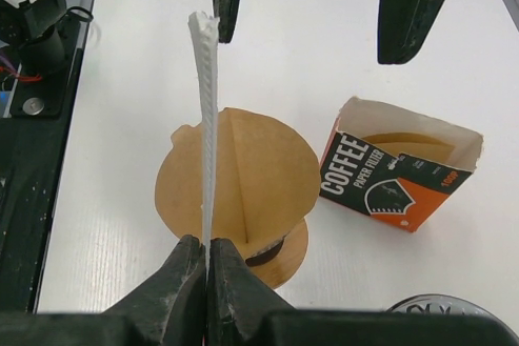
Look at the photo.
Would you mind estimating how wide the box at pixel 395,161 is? 13 centimeters
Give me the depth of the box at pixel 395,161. 41 centimeters
